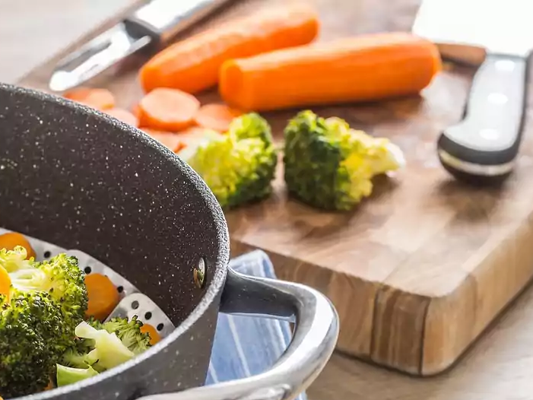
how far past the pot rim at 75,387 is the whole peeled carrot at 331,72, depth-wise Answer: The gap is 42.7 centimeters.
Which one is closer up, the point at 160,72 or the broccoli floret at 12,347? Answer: The broccoli floret at 12,347 is in front.
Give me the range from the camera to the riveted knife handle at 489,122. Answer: About 82.6 centimeters.
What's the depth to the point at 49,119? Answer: The depth is 69.1 centimeters.
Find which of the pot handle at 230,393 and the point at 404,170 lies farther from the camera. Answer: I think the point at 404,170.
